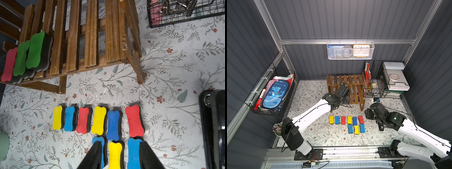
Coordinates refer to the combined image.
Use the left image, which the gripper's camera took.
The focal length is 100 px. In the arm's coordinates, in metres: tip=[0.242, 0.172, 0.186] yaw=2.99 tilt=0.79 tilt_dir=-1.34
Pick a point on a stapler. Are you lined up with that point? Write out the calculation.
Stapler: at (220, 129)
Where the gripper would land if lowered straight down: (146, 128)
Gap right in the picture ≈ 0.129 m
Gap up in the picture ≈ 0.008 m
Picture right, in the arm's axes = (cos(yaw), sin(yaw)) = (cos(2.99), sin(2.99)) = (-0.989, 0.151)
Picture up, in the arm's axes = (-sin(yaw), cos(yaw)) = (-0.151, -0.989)
Move = gap right × picture right + gap up × picture up = 0.129 × (-0.989, 0.151) + 0.008 × (-0.151, -0.989) = (-0.129, 0.012) m
Goal = tip + move = (0.242, 0.172) + (-0.129, 0.012) = (0.113, 0.184) m
Distance to move = √((-0.129)² + 0.012²) = 0.130 m
Lined up (within 0.02 m)? 0.130 ≥ 0.02, so no
